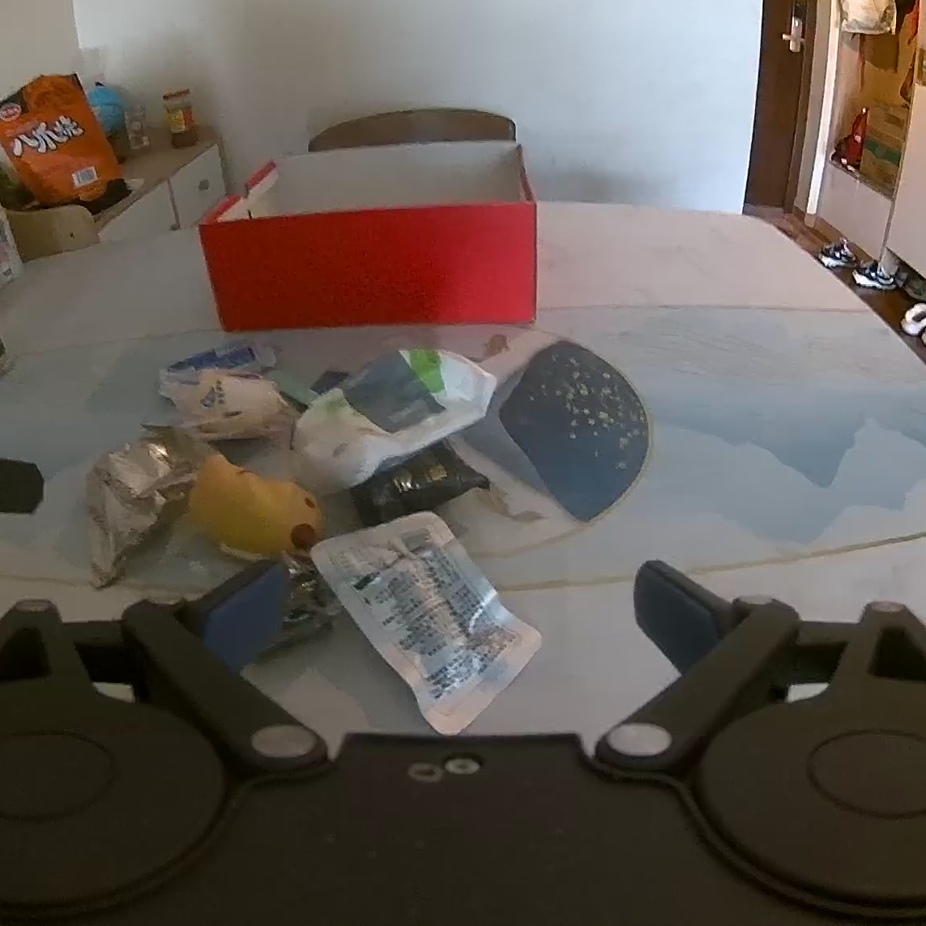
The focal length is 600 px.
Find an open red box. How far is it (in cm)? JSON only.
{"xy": [373, 270], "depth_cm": 47.6}
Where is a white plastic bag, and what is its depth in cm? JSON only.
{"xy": [389, 408], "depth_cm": 34.4}
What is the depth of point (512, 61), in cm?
116.4
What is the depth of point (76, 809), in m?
0.039
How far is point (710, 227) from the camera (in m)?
0.692
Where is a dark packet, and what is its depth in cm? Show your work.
Location: (417, 481)
Opposite edges: (356, 510), (465, 464)
Span in pixels = √((465 - 356)² + (510 - 464)²) = 118 px
Actual span ≈ 6.6 cm
Distance from the camera = focal length × actual span / span in pixels = 600 × 6.6 / 118 = 33.6 cm
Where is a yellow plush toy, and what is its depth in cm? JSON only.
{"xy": [255, 505], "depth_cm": 29.3}
